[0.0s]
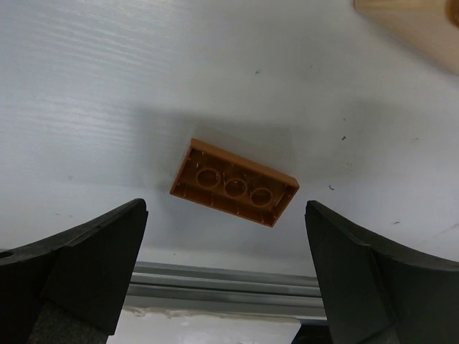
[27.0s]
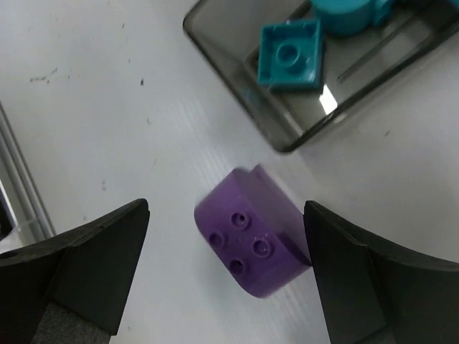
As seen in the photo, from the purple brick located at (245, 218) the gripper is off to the left.
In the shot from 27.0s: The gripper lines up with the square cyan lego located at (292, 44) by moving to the right.
